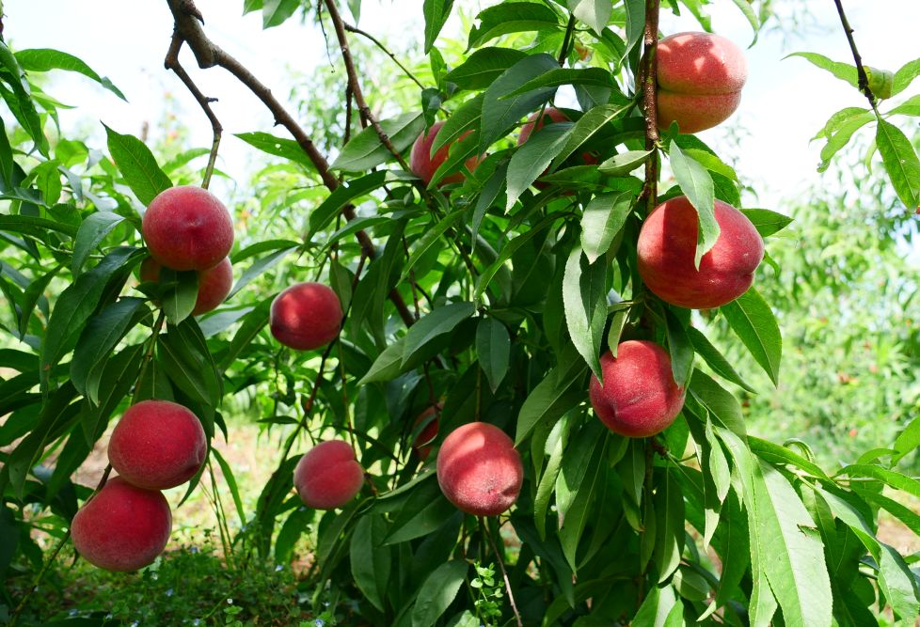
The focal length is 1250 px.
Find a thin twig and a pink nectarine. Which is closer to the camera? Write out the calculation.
Thin twig: pixel (198, 98), depth ≈ 97.6 cm
Pink nectarine: pixel (681, 253), depth ≈ 73.0 cm
Depths: 73.0 < 97.6
Closer: pink nectarine
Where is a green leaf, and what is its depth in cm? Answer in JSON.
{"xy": [585, 305], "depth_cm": 75.7}
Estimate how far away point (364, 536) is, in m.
1.032
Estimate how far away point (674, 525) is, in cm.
87.5
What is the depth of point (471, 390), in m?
1.026
